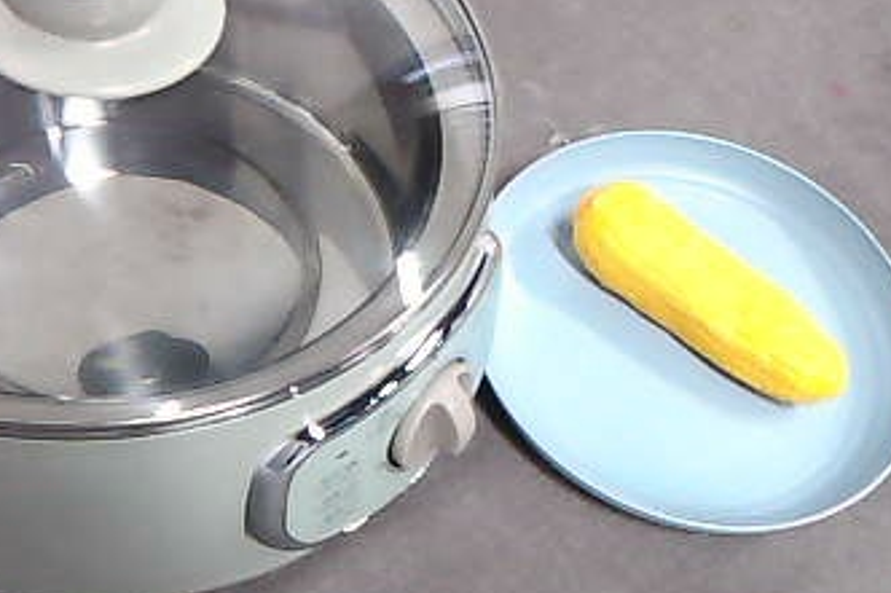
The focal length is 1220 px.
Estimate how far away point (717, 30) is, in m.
0.627
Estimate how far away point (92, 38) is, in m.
0.326
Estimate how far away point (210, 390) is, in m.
0.322
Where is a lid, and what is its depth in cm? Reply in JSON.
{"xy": [92, 197], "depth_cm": 44.9}
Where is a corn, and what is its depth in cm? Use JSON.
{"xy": [640, 245], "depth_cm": 50.7}
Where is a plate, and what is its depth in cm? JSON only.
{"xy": [640, 425], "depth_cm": 49.7}
